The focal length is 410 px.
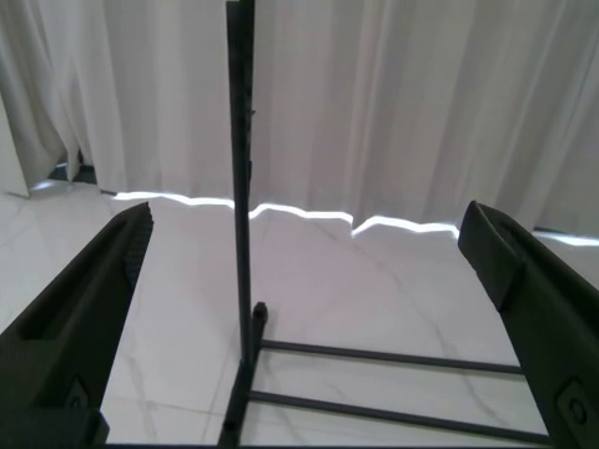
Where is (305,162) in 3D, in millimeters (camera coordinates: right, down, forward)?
(19, -211, 1394)

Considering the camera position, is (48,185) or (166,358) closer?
(166,358)

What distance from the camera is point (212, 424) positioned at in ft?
2.635

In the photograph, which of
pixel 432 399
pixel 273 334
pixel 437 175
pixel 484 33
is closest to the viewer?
pixel 432 399

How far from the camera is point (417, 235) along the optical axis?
143.8cm

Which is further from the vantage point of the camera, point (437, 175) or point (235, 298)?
point (437, 175)

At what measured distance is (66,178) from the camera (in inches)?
60.53

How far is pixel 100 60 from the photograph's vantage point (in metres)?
1.229

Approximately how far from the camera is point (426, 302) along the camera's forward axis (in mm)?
1164

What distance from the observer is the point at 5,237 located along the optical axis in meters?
1.216

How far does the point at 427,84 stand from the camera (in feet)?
4.041

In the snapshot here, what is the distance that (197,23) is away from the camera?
117.6 cm

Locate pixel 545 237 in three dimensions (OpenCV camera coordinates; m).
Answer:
(0.854, 0.046, 1.449)

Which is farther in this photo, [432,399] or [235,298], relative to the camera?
[235,298]

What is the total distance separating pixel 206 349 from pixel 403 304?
55.2 cm

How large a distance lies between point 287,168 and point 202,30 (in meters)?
0.513

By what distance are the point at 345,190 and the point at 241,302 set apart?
805 mm

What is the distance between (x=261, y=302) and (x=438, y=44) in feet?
2.876

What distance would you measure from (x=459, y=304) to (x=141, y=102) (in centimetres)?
118.2

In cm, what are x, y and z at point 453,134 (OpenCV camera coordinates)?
(48.5, -28.5, 130.4)

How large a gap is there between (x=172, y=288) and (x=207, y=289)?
0.317 ft

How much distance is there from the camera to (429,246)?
1387mm

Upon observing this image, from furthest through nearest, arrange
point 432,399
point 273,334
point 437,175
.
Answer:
1. point 437,175
2. point 273,334
3. point 432,399
